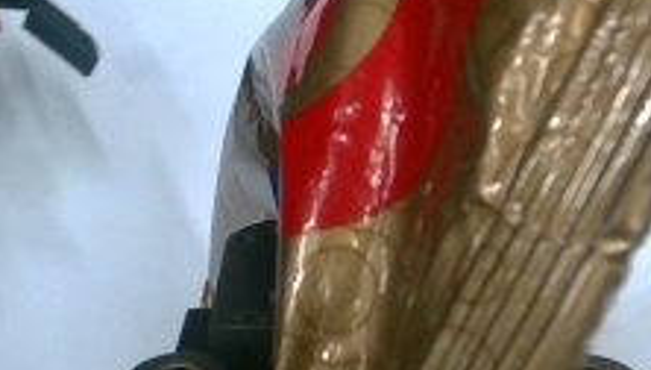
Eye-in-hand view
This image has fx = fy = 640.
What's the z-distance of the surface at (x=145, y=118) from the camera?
358mm.
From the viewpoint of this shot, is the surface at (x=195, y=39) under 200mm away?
No.
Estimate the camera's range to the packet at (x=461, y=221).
58mm.
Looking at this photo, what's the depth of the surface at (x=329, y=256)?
68mm.
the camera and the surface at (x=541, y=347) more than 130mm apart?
No.
